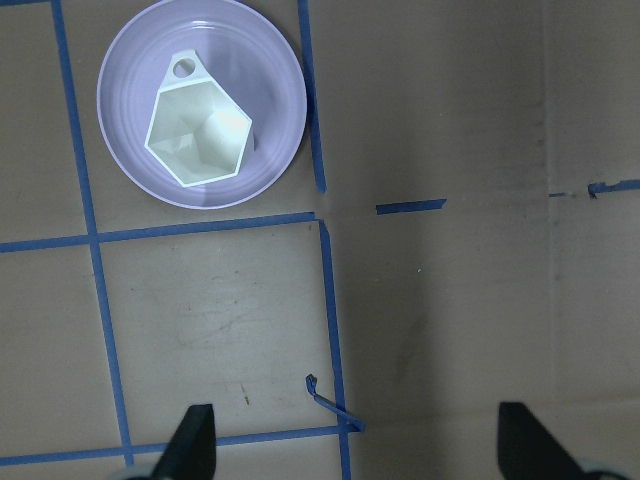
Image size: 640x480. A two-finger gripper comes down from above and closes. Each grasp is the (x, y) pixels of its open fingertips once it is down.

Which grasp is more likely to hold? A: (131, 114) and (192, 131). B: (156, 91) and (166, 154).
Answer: A

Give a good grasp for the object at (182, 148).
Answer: [[140, 128], [233, 87]]

